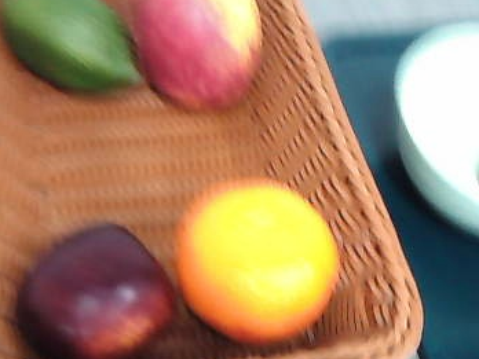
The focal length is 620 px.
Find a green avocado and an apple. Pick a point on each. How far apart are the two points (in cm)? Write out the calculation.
Green avocado: pixel (62, 30), depth ≈ 34.3 cm
Apple: pixel (193, 8), depth ≈ 33.4 cm
Difference in the image plane ≈ 7.3 cm
Depth difference = 34.3 − 33.4 = 0.9 cm
Distance = √(difference in the image plane² + depth difference²) = √(7.3² + 0.9²) = 7.4 cm
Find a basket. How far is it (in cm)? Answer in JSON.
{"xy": [50, 161], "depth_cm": 35.7}
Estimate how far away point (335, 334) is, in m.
0.31
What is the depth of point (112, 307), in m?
0.26
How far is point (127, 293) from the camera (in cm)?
25.9
